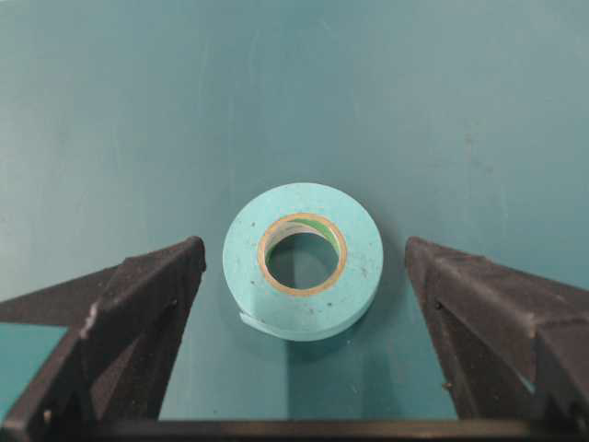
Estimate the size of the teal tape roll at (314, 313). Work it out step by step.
Physical size ≈ 5.2 cm
Opposite edges: (223, 261), (382, 261)
Apparent size = 382 - 223 = 159 px
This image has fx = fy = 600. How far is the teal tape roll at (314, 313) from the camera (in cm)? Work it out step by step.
Depth = focal length · physical size / apparent size = 600 · 5.2 / 159 = 19.6 cm
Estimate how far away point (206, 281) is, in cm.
20.8
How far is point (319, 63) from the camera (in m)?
0.244
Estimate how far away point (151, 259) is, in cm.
13.0
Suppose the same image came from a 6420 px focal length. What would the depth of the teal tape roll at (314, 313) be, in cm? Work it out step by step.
Depth = focal length · physical size / apparent size = 6420 · 5.2 / 159 = 210.0 cm
